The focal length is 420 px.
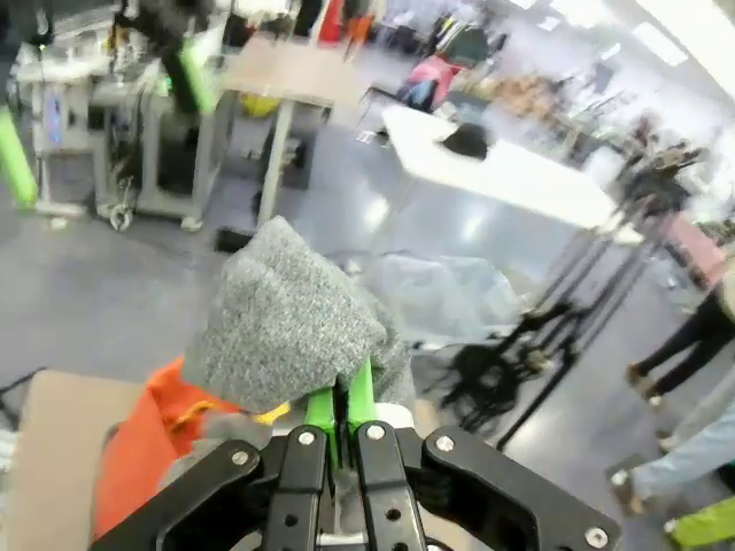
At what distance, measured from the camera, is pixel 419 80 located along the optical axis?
3.775 meters

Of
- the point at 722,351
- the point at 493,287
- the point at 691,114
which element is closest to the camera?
the point at 493,287

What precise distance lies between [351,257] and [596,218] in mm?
1296

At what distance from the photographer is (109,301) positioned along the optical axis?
5.102ft

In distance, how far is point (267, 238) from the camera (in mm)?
129

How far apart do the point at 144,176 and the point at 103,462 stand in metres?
1.875

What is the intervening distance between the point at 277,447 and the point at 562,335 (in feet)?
3.895

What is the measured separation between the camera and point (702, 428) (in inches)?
65.37

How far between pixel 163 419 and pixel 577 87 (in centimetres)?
663.6

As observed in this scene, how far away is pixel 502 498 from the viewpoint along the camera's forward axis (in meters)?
0.080

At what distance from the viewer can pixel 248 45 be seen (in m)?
2.000

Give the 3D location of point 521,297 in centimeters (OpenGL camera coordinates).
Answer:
(100.2, -7.4, -258.9)

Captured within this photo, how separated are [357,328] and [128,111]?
222.5 cm

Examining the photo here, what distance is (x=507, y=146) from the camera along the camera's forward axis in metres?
1.852

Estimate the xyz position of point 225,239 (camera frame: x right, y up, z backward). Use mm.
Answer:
(-698, 233, -1982)

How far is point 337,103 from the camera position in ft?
5.404

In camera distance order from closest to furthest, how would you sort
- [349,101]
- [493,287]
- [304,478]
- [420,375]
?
[304,478], [349,101], [420,375], [493,287]

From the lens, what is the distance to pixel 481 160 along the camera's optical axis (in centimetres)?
154.8

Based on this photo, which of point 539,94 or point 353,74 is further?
point 539,94

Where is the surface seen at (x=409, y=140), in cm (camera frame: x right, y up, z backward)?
(15.5, 53.5, -147.1)

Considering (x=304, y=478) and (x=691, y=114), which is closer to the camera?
(x=304, y=478)

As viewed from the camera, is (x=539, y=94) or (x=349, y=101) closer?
(x=349, y=101)

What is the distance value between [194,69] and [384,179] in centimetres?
310.9
